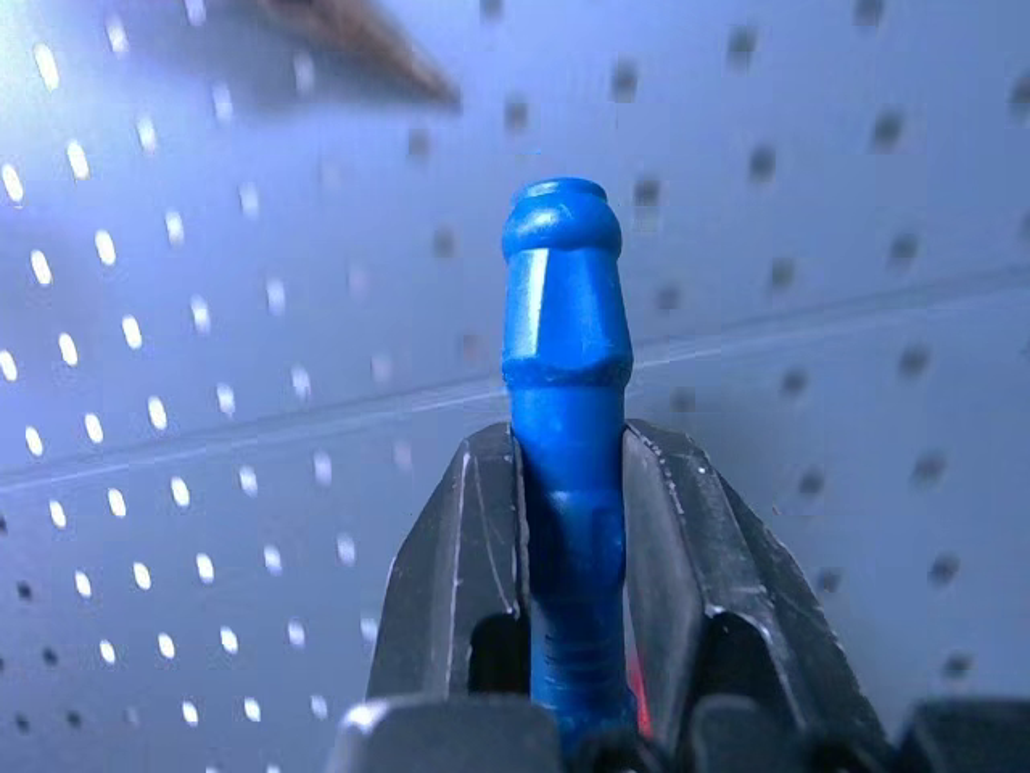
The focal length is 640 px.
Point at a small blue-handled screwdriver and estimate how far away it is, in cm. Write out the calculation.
Pixel: (562, 419)
Opposite edges: (568, 177), (568, 733)
Apparent span = 733 - 177 = 556 px
Actual span ≈ 8.1 cm
Distance from the camera = focal length × actual span / apparent span = 640 × 8.1 / 556 = 9.3 cm
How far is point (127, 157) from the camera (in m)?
0.146
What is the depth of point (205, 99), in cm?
14.1
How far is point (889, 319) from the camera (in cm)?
13.1
